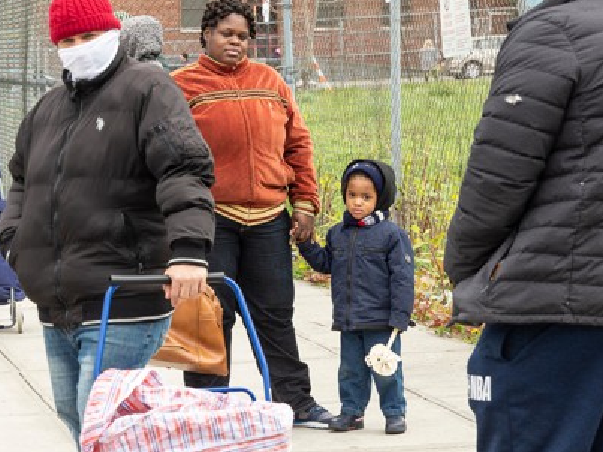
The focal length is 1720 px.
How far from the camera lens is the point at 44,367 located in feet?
29.7

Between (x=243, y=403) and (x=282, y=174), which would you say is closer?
(x=243, y=403)

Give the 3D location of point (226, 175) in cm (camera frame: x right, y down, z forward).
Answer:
(-30, -20, 687)

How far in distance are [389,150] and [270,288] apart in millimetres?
4660

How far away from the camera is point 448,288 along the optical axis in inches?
414

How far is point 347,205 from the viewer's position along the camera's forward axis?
707cm

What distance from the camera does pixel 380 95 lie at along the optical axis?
11.6 meters

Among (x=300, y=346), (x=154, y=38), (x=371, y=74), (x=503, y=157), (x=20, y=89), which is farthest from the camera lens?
(x=20, y=89)

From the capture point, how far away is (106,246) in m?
4.72

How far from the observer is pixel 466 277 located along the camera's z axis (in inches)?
158

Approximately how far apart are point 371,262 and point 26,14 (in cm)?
931

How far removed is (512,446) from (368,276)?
3.13 m

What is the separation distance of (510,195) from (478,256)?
212 mm

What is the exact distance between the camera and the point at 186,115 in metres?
4.81

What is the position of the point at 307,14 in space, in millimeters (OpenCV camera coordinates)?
(44, -1576, 12834)

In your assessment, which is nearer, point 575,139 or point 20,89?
point 575,139

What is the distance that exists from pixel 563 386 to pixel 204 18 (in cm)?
345

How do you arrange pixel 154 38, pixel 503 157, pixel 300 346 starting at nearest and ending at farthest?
pixel 503 157 → pixel 154 38 → pixel 300 346

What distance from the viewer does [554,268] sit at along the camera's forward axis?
3826mm

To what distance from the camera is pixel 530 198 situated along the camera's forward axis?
3.89 metres

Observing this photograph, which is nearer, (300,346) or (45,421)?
(45,421)

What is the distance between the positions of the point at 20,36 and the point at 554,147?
12941 millimetres

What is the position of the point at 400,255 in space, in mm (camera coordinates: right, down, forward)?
(402, 119, 7082)
